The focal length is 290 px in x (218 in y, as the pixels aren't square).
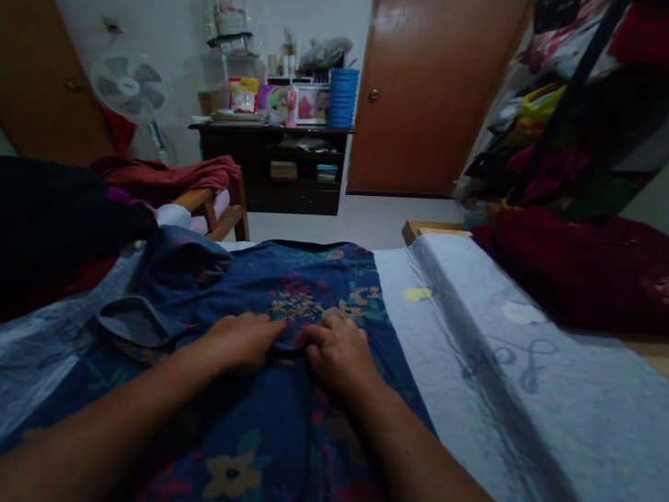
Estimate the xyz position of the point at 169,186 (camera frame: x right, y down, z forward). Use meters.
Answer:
(-0.414, -0.214, 0.671)

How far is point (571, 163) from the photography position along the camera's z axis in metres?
1.257

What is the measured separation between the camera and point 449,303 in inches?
19.24

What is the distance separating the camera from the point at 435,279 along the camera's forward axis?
55.0 centimetres

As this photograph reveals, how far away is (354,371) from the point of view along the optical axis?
0.321 meters

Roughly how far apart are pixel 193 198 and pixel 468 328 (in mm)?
678

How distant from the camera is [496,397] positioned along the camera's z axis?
35.3 centimetres

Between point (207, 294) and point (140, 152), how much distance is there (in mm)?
2245

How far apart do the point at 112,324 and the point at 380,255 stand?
526 mm

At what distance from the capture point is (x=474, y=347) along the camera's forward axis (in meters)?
0.409

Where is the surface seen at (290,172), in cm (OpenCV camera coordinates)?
(-28.8, -67.1, 179.6)

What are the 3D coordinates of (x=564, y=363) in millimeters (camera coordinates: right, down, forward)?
(272, 177, 381)

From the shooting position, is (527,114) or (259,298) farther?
(527,114)

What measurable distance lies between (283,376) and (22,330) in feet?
0.969

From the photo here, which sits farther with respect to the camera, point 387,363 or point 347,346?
point 387,363

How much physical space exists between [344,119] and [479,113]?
1.154m

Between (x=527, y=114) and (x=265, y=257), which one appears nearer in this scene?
(x=265, y=257)

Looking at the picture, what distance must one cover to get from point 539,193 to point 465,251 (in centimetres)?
93.0

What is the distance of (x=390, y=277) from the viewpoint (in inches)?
23.27

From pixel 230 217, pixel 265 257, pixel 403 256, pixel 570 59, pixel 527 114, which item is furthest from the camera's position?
pixel 527 114

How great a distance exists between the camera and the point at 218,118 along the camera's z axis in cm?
145.7

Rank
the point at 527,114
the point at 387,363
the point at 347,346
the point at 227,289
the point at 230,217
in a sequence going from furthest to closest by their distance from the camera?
the point at 527,114
the point at 230,217
the point at 227,289
the point at 387,363
the point at 347,346

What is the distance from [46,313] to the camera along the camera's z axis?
299mm
